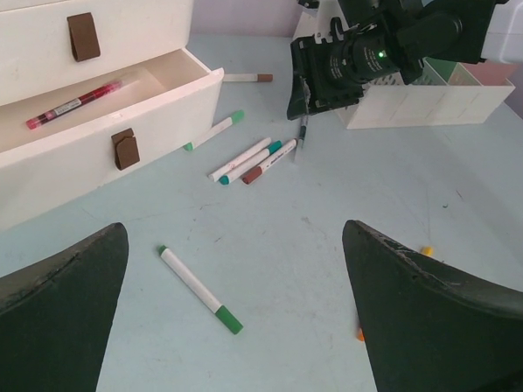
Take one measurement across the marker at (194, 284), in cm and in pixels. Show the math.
Actual span: about 12.4 cm
Opposite edges: (159, 248), (239, 331)
Apparent span = sqrt((239 - 159)^2 + (331 - 248)^2) = 115 px
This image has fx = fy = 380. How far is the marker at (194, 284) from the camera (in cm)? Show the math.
Depth = focal length * actual span / apparent span = 380 * 12.4 / 115 = 41.0 cm
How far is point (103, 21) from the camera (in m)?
0.314
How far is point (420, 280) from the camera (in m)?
0.087
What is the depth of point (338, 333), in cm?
40.7
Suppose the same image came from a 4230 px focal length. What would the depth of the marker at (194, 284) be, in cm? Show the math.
Depth = focal length * actual span / apparent span = 4230 * 12.4 / 115 = 456.1 cm
